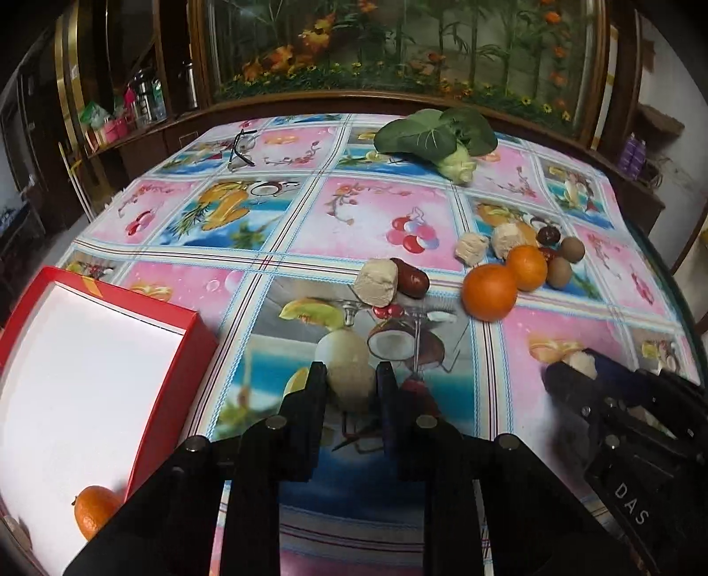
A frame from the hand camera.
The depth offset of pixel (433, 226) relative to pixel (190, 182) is -7.2cm.
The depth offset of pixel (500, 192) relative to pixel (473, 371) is 12.7cm.
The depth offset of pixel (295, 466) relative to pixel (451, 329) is -7.4cm.
